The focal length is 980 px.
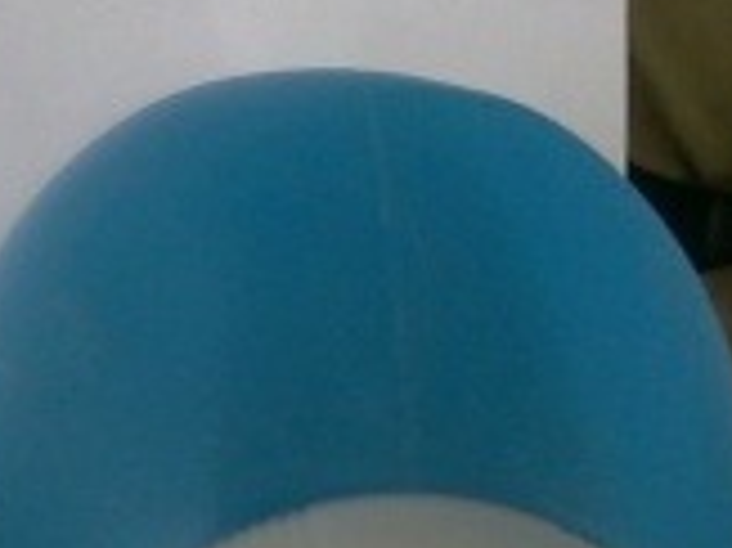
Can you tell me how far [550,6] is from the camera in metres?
0.23

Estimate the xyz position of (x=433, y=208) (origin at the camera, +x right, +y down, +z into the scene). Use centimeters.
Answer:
(0.5, -0.5, 8.6)

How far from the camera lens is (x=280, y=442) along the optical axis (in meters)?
0.07

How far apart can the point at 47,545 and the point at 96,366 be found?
1.5cm

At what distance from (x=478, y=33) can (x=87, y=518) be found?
0.18 metres

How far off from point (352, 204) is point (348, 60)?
0.15m

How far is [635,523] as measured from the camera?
8.1cm

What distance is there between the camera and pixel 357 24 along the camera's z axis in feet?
0.74

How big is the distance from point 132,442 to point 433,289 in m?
0.03

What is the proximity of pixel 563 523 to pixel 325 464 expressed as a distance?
0.74 inches

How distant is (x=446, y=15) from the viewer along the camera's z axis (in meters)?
0.23

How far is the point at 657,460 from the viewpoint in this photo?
0.08 m

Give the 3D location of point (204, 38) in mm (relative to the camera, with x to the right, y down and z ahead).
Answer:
(-36, -52, 219)

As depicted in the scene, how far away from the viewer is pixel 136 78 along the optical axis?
0.711 feet

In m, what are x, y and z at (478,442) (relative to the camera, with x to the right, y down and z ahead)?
(0.008, 0.013, 0.079)

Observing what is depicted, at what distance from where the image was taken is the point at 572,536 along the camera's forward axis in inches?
3.03

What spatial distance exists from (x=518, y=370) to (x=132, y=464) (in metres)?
0.03

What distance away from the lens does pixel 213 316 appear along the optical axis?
7.8cm
